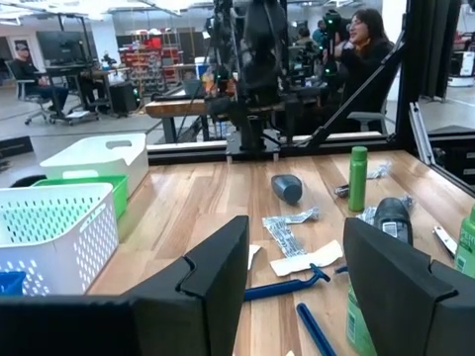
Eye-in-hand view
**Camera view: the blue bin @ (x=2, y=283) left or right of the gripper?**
left

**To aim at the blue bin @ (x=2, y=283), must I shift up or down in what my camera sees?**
down

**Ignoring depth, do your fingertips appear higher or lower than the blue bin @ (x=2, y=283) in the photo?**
higher

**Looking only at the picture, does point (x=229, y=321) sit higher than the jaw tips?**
no

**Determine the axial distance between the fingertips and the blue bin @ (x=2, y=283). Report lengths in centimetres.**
15.1

